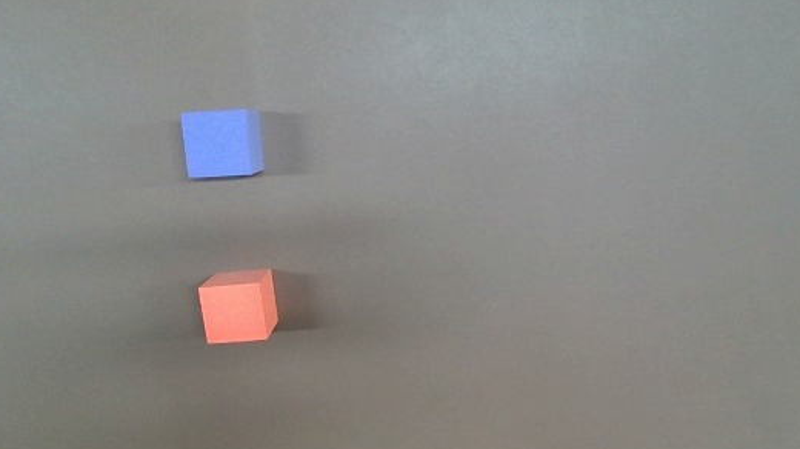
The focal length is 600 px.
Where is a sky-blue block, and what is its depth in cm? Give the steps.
Location: (223, 145)
Opposite edges: (184, 145), (261, 141)
Span in the image = sqrt((261 - 184)^2 + (145 - 141)^2) = 77 px
Physical span: about 7.1 cm
Distance from the camera = focal length * physical span / span in the image = 600 * 7.1 / 77 = 55.3 cm
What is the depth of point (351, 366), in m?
0.68
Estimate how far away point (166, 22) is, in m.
0.58
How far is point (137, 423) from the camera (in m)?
0.69
